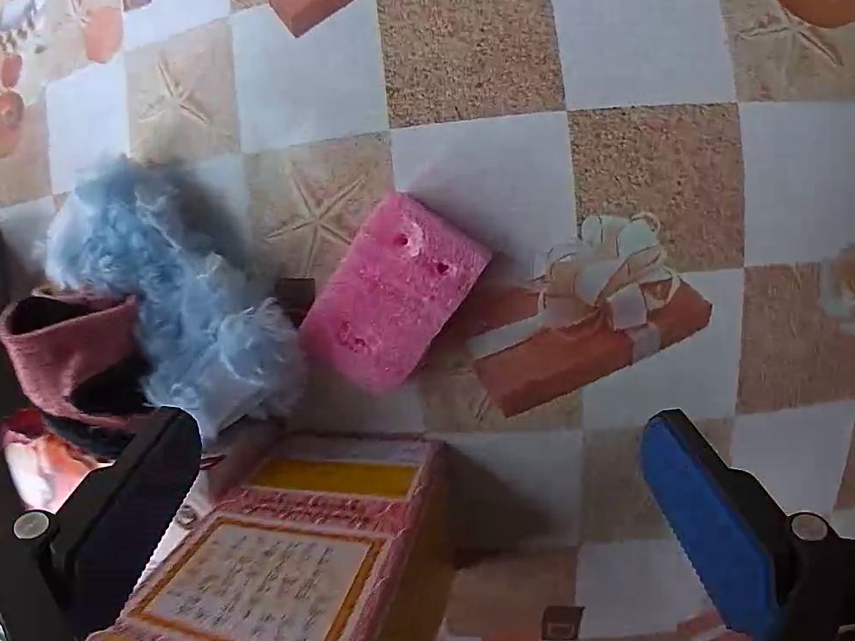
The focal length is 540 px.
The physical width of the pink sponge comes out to 1.7 in.
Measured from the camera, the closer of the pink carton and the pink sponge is the pink carton.
